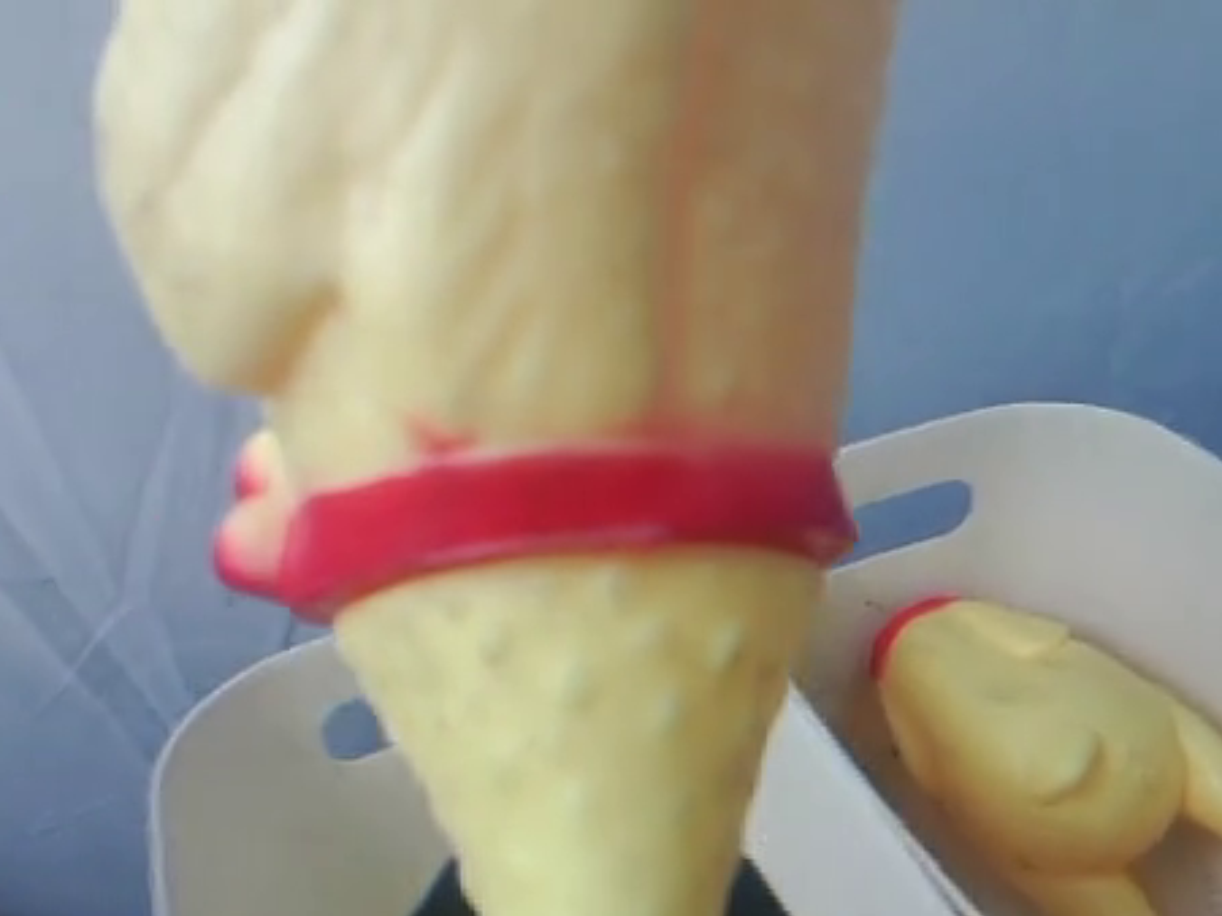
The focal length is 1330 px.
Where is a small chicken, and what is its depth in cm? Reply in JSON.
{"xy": [1060, 760], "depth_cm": 42.8}
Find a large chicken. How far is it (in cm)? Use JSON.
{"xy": [518, 250], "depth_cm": 8.1}
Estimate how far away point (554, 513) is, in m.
0.084
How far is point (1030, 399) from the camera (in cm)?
69.3
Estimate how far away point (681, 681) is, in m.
0.087
